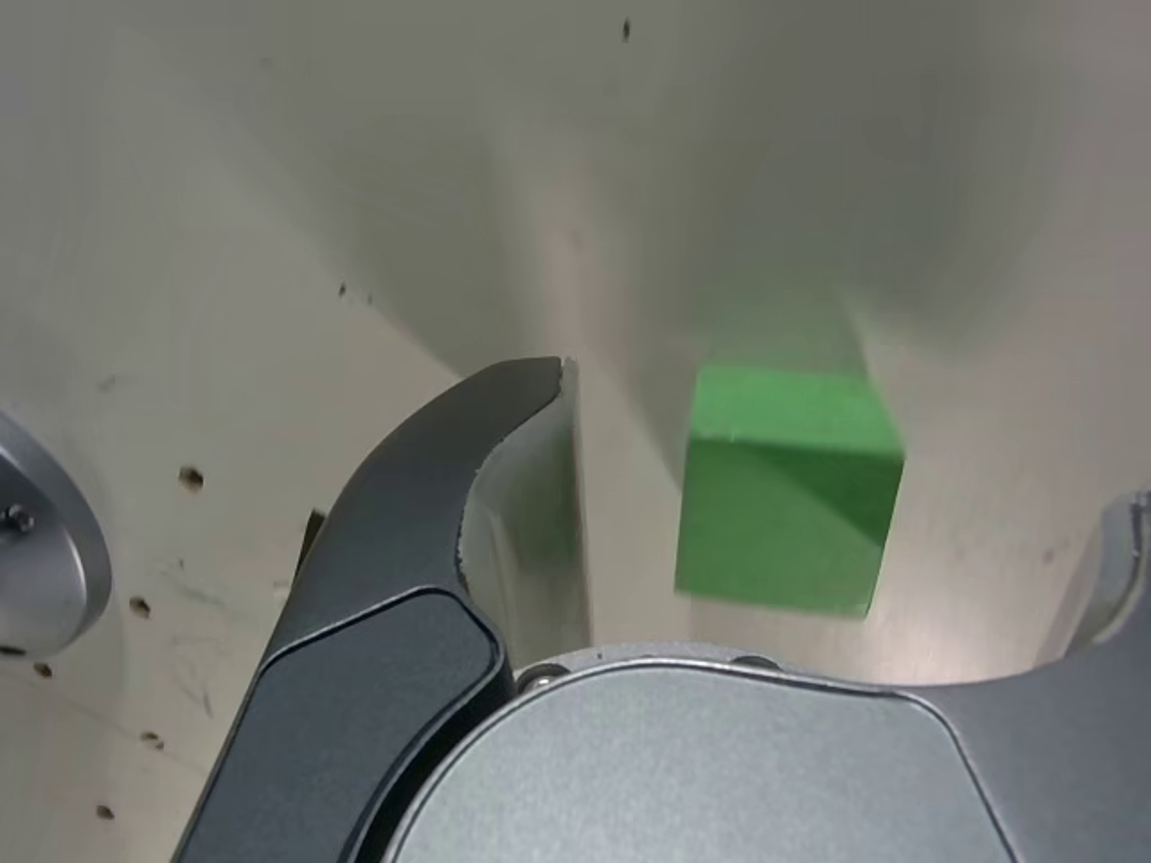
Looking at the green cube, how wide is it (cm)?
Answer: 4.0 centimeters or so.
